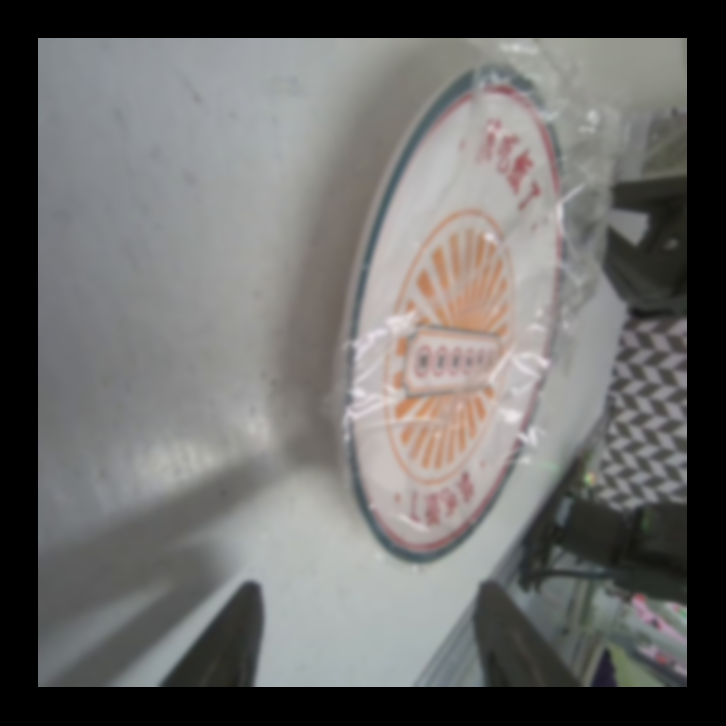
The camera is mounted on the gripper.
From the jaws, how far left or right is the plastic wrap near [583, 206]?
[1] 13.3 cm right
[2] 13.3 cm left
[1] 13.3 cm right

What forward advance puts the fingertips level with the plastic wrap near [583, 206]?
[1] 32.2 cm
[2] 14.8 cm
[2] 14.8 cm

